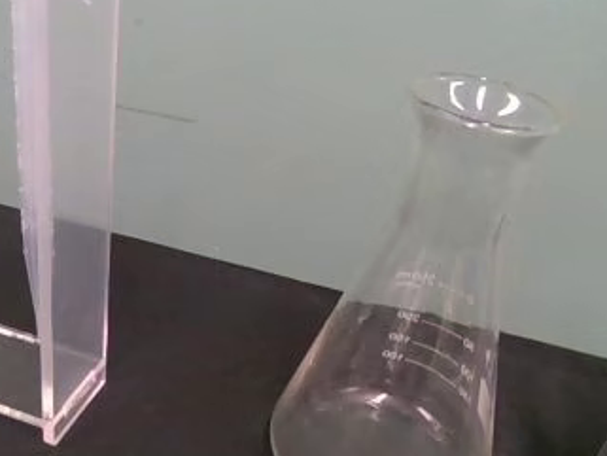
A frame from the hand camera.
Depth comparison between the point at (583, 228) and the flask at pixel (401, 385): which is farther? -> The point at (583, 228) lies farther out.
